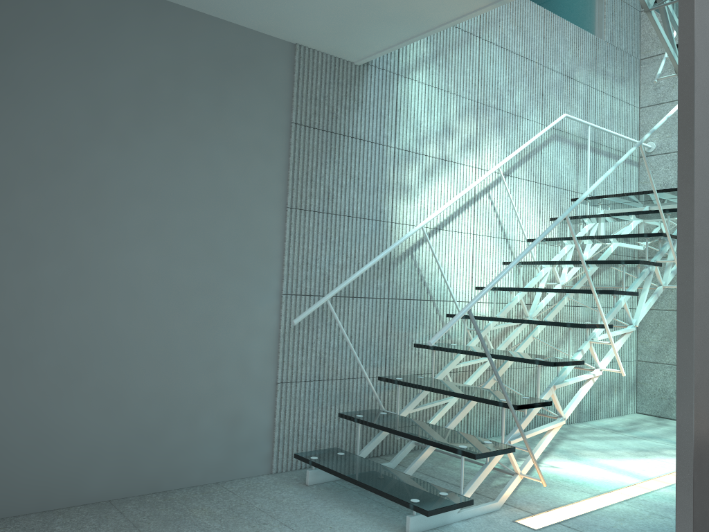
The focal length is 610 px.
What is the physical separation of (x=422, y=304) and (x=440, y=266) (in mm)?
234

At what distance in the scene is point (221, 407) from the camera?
2.63 metres

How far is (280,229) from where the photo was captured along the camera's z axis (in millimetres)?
2847

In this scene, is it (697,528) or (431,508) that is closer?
(697,528)

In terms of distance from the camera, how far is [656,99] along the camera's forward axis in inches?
191

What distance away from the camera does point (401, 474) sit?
8.11 feet

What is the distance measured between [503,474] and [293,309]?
1273mm

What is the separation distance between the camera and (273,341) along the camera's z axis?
2.80 meters

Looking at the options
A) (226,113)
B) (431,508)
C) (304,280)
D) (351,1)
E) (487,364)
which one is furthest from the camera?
(487,364)

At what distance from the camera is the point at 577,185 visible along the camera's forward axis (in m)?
4.38

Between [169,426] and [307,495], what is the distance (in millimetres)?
625

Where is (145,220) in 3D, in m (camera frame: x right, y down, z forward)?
(-0.84, -0.10, 2.46)

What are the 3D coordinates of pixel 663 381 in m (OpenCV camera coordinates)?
(2.33, 1.03, 4.63)

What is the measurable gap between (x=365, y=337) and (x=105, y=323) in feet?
4.20

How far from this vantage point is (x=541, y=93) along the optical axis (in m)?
4.13

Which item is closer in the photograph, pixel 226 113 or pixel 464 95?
pixel 226 113

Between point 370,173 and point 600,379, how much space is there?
2.54 meters

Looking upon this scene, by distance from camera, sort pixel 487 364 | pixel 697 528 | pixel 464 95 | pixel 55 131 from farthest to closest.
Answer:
pixel 464 95, pixel 487 364, pixel 55 131, pixel 697 528

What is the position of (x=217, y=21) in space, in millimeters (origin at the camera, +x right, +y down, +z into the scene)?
(-601, -977, 2683)

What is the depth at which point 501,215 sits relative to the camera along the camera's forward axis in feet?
12.6

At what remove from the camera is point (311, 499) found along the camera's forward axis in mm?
2460

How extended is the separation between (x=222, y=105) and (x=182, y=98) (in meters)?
0.18

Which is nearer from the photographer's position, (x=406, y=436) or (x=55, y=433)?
(x=55, y=433)
